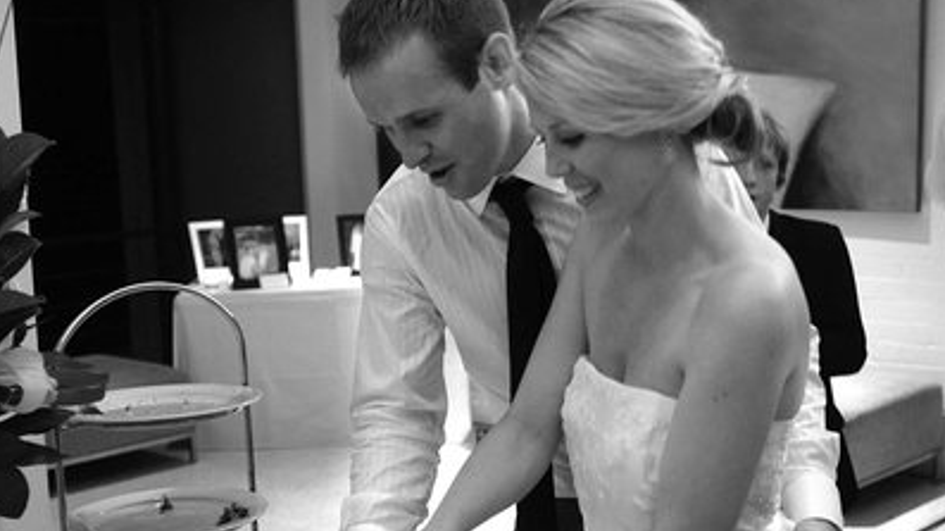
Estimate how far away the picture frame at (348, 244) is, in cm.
648.4
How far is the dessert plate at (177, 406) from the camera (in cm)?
279.0
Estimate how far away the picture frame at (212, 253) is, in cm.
609.4
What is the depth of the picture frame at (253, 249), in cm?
614.5
